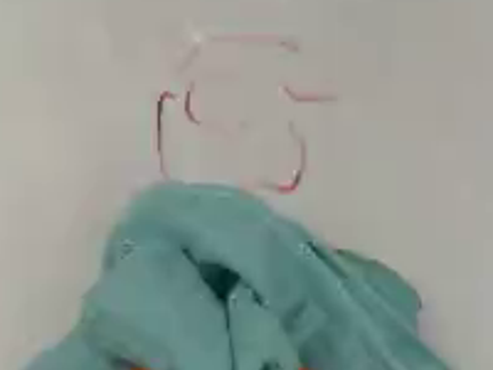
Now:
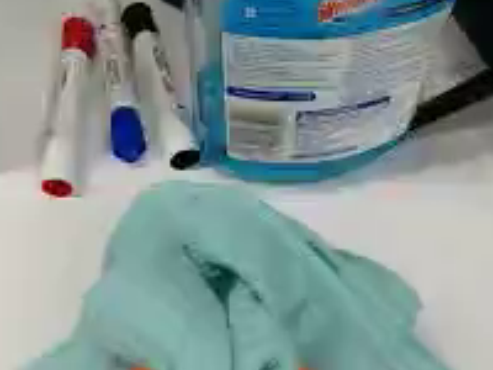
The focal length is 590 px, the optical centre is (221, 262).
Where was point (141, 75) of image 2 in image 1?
out of view
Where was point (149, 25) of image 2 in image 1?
out of view
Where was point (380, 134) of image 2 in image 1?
out of view
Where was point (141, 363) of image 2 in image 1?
moved
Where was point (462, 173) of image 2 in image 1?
out of view
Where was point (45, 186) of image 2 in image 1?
out of view
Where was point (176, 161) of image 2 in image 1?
out of view
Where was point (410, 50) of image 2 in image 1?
out of view
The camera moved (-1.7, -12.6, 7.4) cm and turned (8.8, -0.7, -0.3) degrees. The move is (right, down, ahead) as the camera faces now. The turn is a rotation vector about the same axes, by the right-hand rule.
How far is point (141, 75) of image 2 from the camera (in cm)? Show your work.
In image 1: out of view, so can't triangulate
Estimated depth: about 33.6 cm
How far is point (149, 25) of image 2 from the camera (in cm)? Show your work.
In image 1: out of view, so can't triangulate
Estimated depth: about 34.8 cm
